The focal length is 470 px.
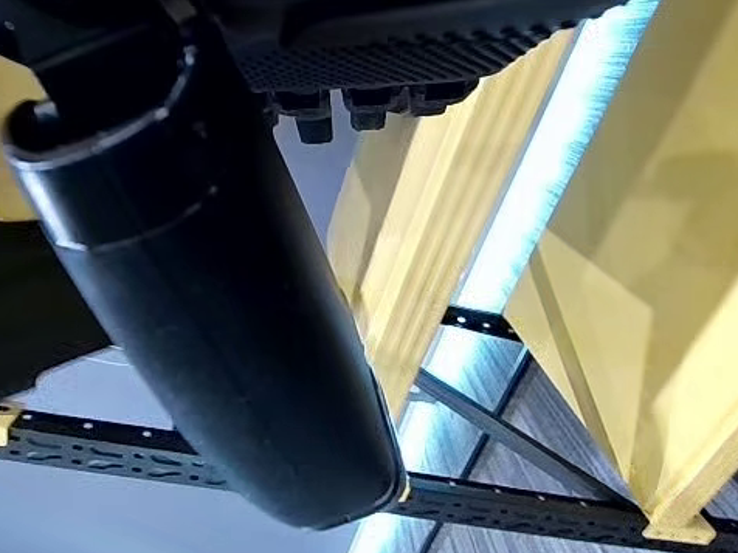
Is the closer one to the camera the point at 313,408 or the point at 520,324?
the point at 313,408

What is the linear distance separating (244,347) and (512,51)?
6.4 cm

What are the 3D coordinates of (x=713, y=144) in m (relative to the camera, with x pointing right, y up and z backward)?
(0.427, 0.166, -0.618)

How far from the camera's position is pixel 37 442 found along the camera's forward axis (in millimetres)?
466

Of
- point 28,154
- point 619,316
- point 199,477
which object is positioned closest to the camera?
point 28,154

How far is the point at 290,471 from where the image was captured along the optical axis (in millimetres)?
83

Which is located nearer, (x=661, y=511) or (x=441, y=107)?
(x=441, y=107)

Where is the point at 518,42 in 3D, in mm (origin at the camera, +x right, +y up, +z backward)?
(23, 37, -74)

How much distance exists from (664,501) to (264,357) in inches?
26.36

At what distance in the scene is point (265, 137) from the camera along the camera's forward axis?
0.07 m

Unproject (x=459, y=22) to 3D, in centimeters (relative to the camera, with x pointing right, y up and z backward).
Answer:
(1.2, 3.5, -6.5)

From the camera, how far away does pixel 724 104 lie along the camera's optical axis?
24.05 inches

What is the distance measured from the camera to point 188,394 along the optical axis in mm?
72

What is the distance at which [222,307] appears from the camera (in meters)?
0.06

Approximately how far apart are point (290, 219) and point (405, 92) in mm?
55

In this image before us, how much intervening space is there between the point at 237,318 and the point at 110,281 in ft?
0.06

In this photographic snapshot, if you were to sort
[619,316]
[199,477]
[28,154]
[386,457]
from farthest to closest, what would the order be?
[619,316]
[199,477]
[386,457]
[28,154]

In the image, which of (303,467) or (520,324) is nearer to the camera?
(303,467)

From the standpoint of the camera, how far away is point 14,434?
457mm

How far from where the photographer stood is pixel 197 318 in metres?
0.06

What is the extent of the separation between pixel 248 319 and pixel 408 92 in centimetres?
7.0

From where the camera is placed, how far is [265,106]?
10.0 centimetres

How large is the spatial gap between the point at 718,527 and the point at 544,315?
0.37m
